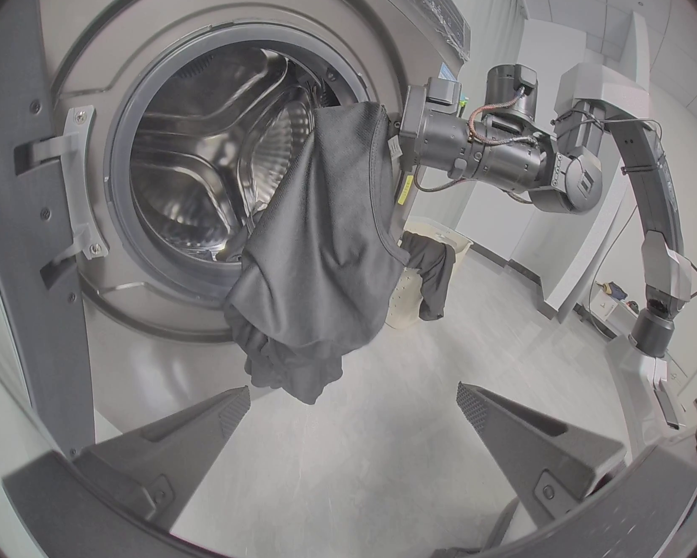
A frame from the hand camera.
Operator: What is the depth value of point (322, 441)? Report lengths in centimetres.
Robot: 42.5
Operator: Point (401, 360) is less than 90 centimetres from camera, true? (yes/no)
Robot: Yes.
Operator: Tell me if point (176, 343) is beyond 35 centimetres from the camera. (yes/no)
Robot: No.
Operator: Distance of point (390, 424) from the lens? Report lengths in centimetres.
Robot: 49.7
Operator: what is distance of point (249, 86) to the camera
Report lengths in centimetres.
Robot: 34.3
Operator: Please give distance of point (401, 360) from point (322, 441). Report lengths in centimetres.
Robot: 37.4
